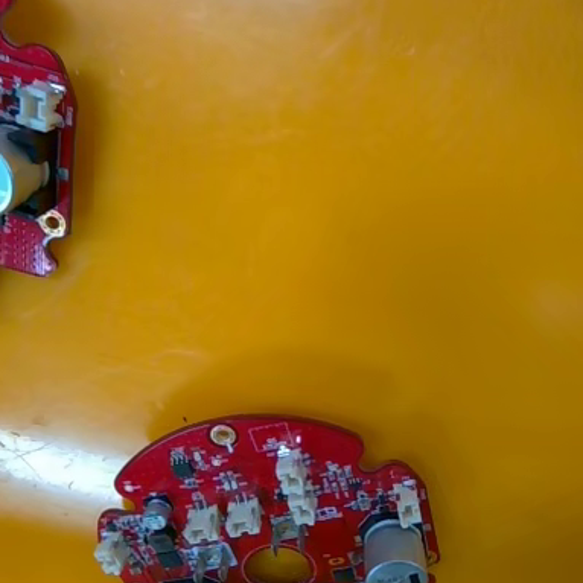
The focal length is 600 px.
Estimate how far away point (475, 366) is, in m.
0.157
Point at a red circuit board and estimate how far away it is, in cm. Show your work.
Location: (194, 466)
Edges: (99, 531), (433, 531)
Apparent size = 433 - 99 = 334 px
True size: about 9.1 cm
Depth = focal length * true size / apparent size = 600 * 9.1 / 334 = 16.3 cm
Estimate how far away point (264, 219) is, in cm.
14.3
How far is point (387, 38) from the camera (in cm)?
12.9
